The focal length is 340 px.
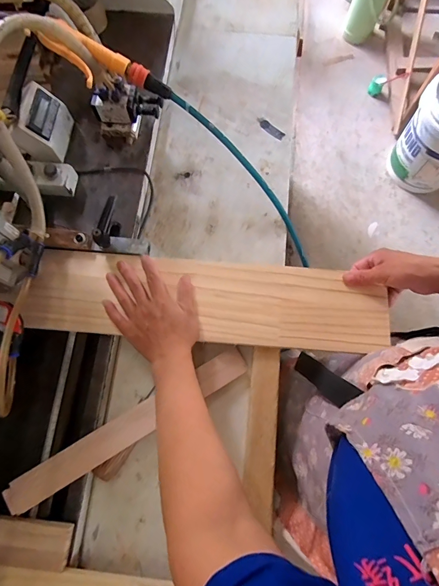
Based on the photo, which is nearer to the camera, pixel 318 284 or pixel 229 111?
pixel 318 284

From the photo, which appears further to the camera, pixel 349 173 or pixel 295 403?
pixel 349 173

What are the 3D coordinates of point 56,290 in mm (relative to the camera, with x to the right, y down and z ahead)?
(-240, -4, 505)

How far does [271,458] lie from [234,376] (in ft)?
0.376

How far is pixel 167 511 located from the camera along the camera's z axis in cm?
29.5

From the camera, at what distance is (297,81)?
157.4cm

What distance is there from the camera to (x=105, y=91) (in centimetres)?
52.6

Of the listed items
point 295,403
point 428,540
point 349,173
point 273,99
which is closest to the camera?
point 428,540

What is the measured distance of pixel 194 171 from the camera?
59.8 centimetres

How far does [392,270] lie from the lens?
46.0cm

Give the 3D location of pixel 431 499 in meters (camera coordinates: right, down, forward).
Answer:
(0.113, 0.110, 0.183)

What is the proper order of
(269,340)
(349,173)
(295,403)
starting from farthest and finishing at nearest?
(349,173), (295,403), (269,340)

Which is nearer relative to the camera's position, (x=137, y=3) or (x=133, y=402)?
(x=133, y=402)

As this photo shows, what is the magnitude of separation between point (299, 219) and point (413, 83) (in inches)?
37.42

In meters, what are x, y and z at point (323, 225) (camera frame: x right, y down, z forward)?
(0.432, -0.279, 1.426)

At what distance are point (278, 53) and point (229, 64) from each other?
9.7 cm

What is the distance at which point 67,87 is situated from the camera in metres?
0.691

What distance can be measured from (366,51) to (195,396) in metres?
2.008

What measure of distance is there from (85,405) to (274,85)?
2.106 feet

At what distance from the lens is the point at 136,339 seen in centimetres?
46.6

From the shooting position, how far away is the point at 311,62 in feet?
5.334

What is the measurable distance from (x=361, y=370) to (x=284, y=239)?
243 mm

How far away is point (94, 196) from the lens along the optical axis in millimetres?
566
